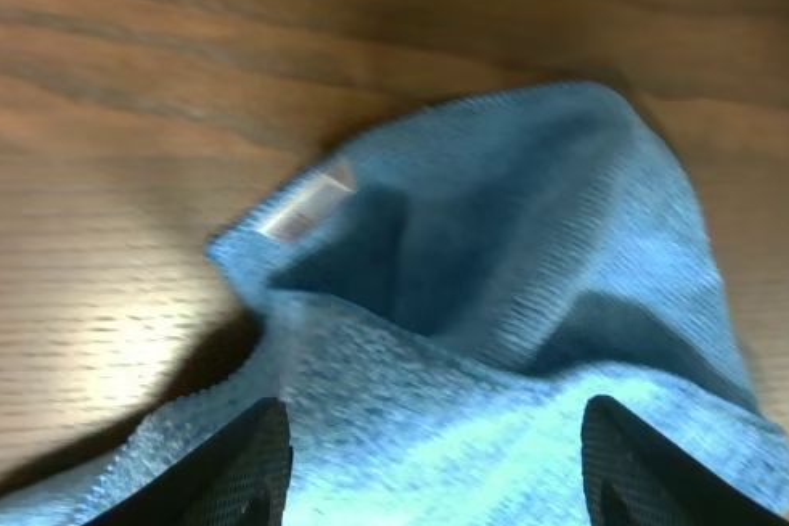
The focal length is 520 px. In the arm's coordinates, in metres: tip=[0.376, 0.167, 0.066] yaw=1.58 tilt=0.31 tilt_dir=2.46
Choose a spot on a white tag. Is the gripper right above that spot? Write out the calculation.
White tag: at (310, 206)
Going straight down, the gripper lands at: (402, 364)
Offset right in the picture ≈ -0.022 m
Offset up in the picture ≈ 0.035 m
Picture right, in the arm's axes = (cos(yaw), sin(yaw)) = (cos(1.58), sin(1.58)) = (-0.009, 1.000)
Picture up, in the arm's axes = (-sin(yaw), cos(yaw)) = (-1.000, -0.009)
Move = offset right × picture right + offset up × picture up = -0.022 × (-0.009, 1.000) + 0.035 × (-1.000, -0.009) = (-0.035, -0.022) m
Goal = tip + move = (0.376, 0.167) + (-0.035, -0.022) = (0.341, 0.145) m
Length of the move = √((-0.035)² + (-0.022)²) = 0.041 m
Lined up (within 0.02 m)? 0.041 ≥ 0.02, so no
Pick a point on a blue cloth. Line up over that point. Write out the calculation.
Blue cloth: at (542, 208)
Going straight down, the gripper lands at: (402, 364)
Offset right in the picture ≈ 0.043 m
Offset up in the picture ≈ 0.035 m
Picture right, in the arm's axes = (cos(yaw), sin(yaw)) = (cos(1.58), sin(1.58)) = (-0.009, 1.000)
Picture up, in the arm's axes = (-sin(yaw), cos(yaw)) = (-1.000, -0.009)
Move = offset right × picture right + offset up × picture up = 0.043 × (-0.009, 1.000) + 0.035 × (-1.000, -0.009) = (-0.035, 0.043) m
Goal = tip + move = (0.376, 0.167) + (-0.035, 0.043) = (0.341, 0.210) m
Length of the move = √((-0.035)² + 0.043²) = 0.055 m
Lined up already (within 0.02 m)? 0.055 ≥ 0.02, so no
